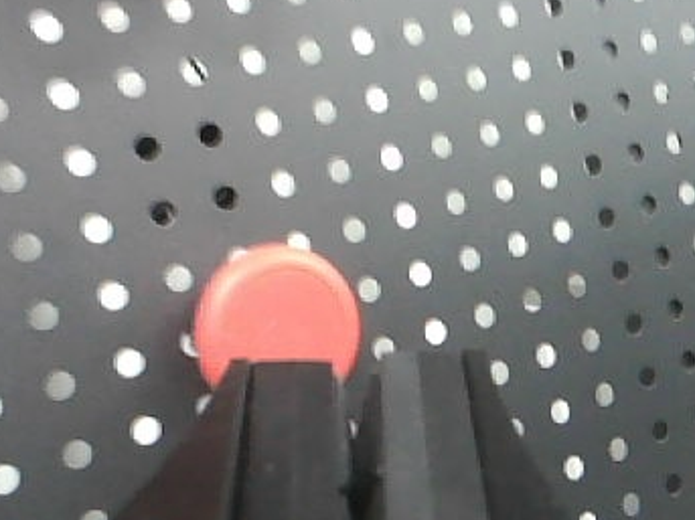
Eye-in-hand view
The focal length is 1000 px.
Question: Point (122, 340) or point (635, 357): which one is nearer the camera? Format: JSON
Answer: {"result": "point (122, 340)"}

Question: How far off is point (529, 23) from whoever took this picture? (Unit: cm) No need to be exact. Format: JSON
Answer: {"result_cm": 28}

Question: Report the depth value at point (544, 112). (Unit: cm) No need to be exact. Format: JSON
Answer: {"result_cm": 29}

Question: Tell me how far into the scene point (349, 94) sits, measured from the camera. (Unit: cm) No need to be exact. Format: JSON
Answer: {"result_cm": 26}

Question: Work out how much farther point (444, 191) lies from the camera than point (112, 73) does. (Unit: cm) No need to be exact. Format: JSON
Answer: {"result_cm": 4}

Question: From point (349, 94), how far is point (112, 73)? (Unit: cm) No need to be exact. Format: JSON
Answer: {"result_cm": 6}

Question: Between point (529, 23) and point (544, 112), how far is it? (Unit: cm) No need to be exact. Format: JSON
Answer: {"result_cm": 3}

